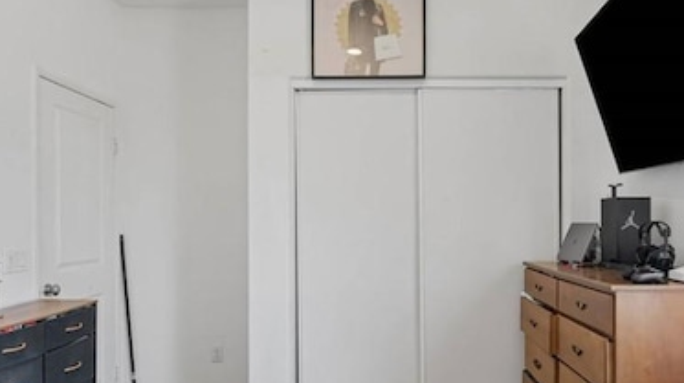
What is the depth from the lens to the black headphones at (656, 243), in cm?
192.3
